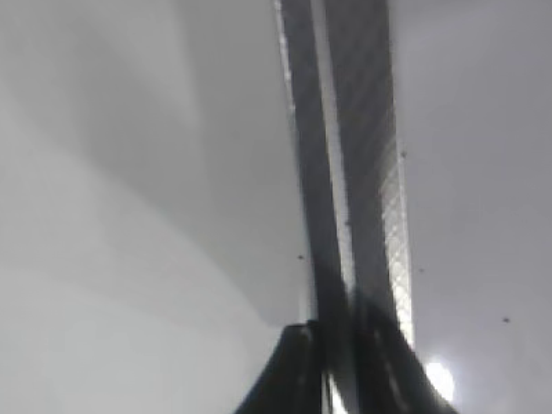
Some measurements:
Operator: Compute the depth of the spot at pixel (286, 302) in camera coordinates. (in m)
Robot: 0.132 metres.
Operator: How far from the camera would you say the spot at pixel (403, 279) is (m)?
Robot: 0.129 metres.
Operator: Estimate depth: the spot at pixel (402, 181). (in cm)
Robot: 12.0 centimetres.
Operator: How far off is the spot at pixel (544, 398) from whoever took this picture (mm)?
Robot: 136 millimetres.
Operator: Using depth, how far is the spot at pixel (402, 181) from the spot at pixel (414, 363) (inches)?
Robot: 1.4 inches.
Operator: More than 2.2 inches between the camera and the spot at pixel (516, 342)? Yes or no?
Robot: Yes.
